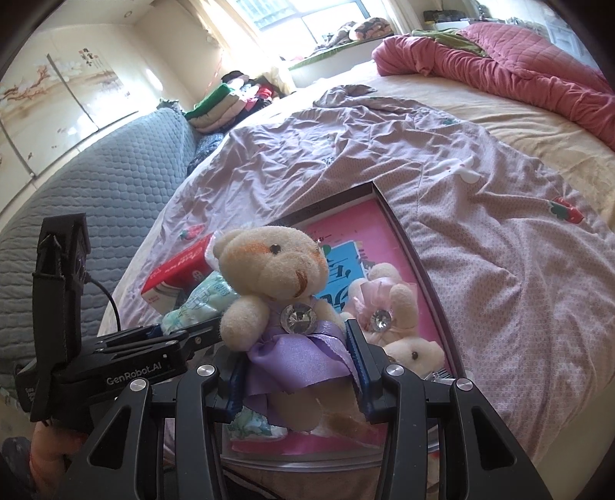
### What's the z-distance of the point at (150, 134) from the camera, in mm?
1108 mm

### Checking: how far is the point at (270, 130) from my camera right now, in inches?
29.6 in

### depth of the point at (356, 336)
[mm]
100 mm

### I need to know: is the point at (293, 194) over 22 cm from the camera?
Yes

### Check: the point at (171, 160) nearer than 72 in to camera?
Yes

